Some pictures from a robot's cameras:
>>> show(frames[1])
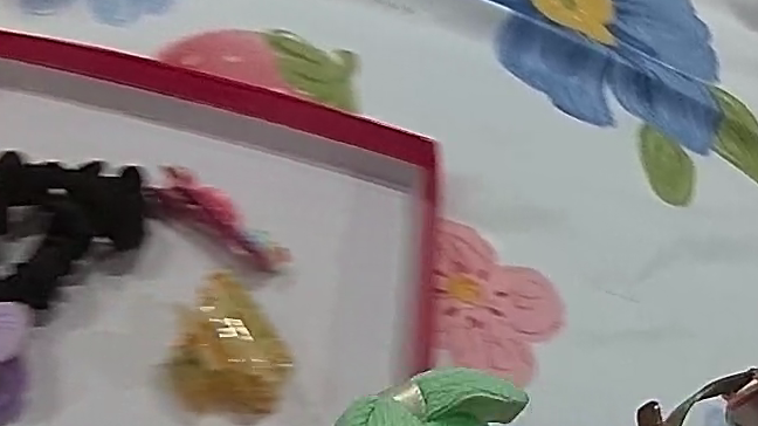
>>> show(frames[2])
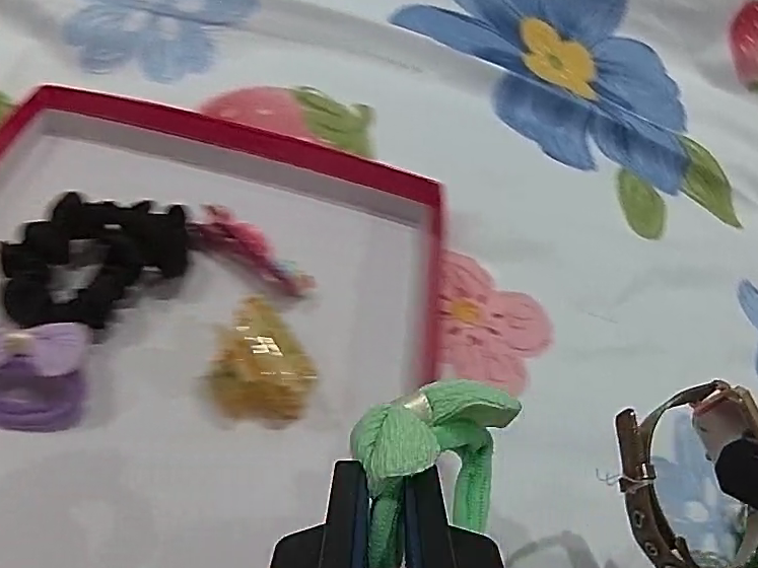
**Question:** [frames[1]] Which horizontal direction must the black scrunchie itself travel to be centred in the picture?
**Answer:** right

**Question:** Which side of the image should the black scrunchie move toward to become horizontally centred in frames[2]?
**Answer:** right

